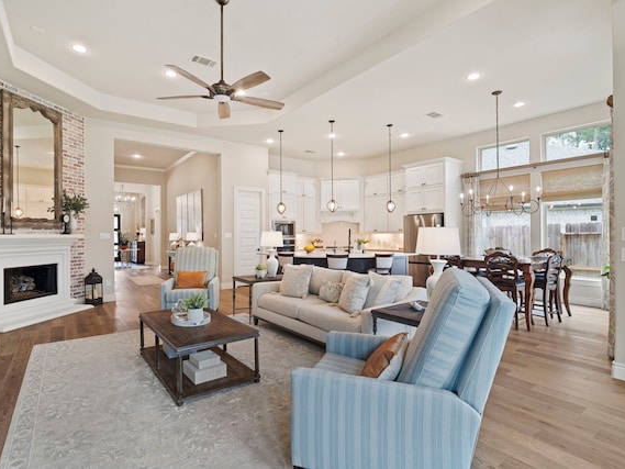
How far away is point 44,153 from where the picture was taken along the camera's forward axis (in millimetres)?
5312

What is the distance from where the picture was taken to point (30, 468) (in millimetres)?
1812

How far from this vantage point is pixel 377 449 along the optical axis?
1592mm

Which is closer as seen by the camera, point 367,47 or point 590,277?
point 367,47

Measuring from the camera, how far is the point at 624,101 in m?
3.06

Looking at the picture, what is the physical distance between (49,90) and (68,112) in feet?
2.71

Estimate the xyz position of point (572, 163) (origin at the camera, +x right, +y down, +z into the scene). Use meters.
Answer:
(4.43, -1.22, 6.06)

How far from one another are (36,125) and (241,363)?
196 inches

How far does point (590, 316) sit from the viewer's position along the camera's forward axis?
5.25 m

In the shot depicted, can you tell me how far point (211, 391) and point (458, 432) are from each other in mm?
1827

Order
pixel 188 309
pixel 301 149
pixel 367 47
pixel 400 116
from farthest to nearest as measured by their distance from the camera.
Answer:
pixel 301 149 > pixel 400 116 > pixel 367 47 > pixel 188 309

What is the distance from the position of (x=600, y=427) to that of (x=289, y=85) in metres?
5.29

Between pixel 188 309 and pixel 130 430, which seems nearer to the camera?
pixel 130 430

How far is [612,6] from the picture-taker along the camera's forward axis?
3.16 metres

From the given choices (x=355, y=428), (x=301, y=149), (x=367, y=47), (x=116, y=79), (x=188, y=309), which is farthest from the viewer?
(x=301, y=149)

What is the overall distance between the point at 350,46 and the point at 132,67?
305cm

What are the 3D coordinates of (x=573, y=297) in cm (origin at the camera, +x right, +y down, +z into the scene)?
(459, 110, 624)

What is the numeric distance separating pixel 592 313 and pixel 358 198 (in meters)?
5.59

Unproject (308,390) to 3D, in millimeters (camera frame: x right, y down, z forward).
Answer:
(-23, 760, 1690)

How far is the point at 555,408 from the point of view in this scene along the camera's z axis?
2.54 meters

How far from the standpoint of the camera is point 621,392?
2.81 meters

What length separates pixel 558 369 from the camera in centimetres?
325

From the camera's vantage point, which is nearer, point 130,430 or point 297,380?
point 297,380
